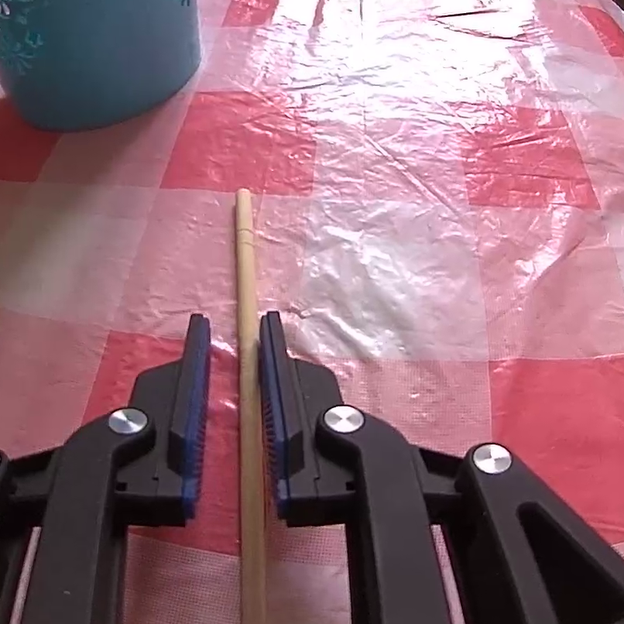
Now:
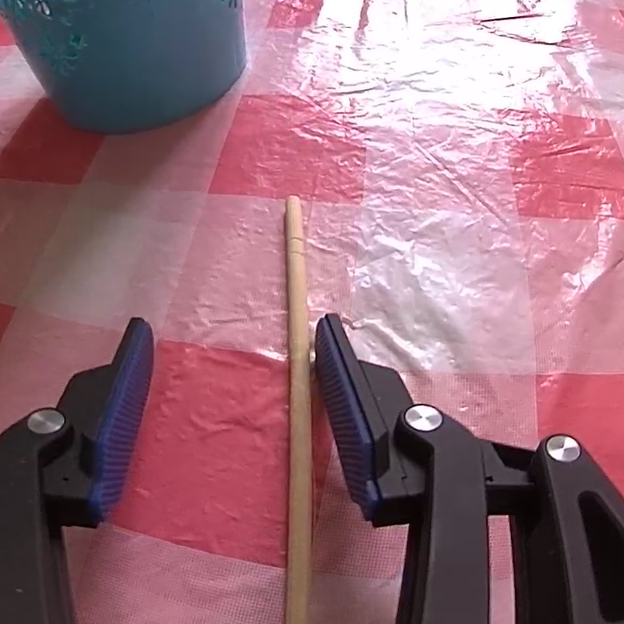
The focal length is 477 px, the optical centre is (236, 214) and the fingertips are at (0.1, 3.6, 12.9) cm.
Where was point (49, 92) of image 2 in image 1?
[7, 92]
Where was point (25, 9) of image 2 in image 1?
out of view
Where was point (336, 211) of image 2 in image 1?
[285, 203]
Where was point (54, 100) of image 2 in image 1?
[12, 99]
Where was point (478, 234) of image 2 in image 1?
[427, 224]
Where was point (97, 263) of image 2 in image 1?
[50, 257]
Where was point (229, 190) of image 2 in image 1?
[180, 184]
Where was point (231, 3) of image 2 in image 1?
[184, 1]
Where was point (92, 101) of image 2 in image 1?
[48, 100]
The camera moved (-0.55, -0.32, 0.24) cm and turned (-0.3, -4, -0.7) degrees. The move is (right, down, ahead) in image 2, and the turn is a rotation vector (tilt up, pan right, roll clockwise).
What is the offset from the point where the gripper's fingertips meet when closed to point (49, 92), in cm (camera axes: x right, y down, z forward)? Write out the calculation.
Match in image 1: (7, 92)
Lens distortion: too large to triangulate
Depth ≈ 19.8 cm
Right of the camera ≈ -8.5 cm
Down from the camera ≈ -5.5 cm
From the fingertips = (right, down, depth) - fingertips = (-8.5, -5.5, 19.8) - (0.1, 3.6, 12.9) = (-8.6, -9.1, 6.9) cm
Between the fingers? no
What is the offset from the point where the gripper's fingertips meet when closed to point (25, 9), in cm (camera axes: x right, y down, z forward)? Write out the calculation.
Match in image 1: out of view, so can't triangulate
Depth ≈ 15.1 cm
Right of the camera ≈ -7.7 cm
Down from the camera ≈ -7.5 cm
From the fingertips = (right, down, depth) - fingertips = (-7.7, -7.5, 15.1) - (0.1, 3.6, 12.9) = (-7.8, -11.1, 2.2) cm
Between the fingers? no
